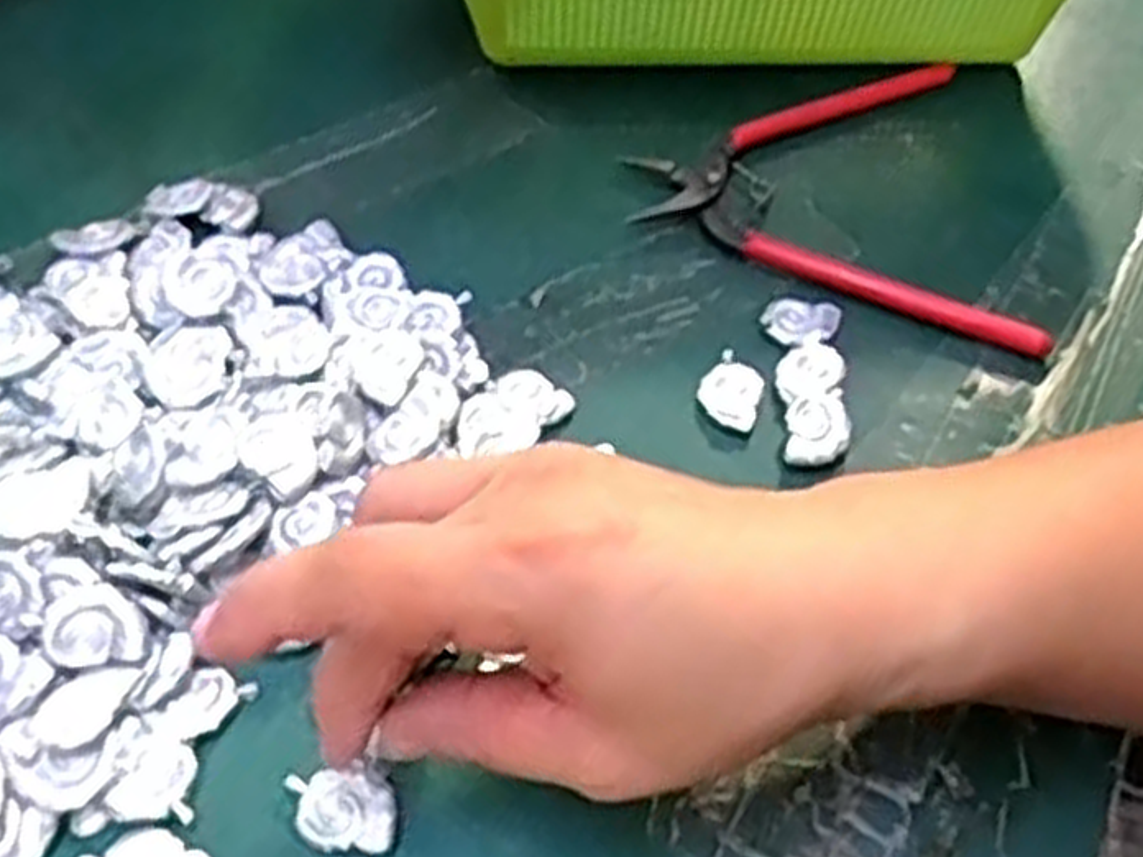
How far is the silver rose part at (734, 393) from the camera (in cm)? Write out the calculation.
Opposite edges: (700, 378), (756, 422)
Real size across the line of sight ≈ 2.1 cm
Apparent size = √((756 - 700)² + (422 - 378)²) = 71 px
Focal length ≈ 1290 px
Depth = focal length × real size / apparent size = 1290 × 2.1 / 71 = 38.2 cm
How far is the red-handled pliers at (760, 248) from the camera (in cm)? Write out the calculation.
Opposite edges: (622, 161), (1052, 348)
Real size across the line of sight ≈ 16.3 cm
Apparent size = √((1052 - 622)² + (348 - 161)²) = 469 px
Depth = focal length × real size / apparent size = 1290 × 16.3 / 469 = 44.8 cm
